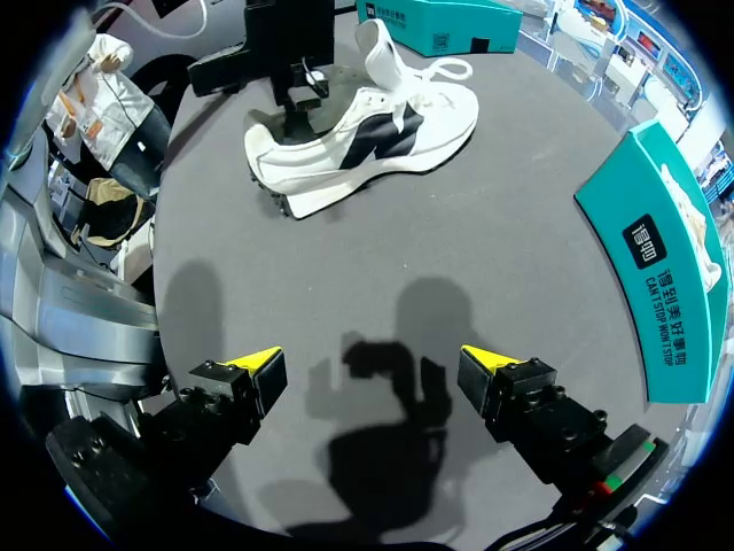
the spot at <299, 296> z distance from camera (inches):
9.4
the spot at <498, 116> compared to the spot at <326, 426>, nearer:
spot at <326, 426>
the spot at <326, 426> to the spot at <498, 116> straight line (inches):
18.5
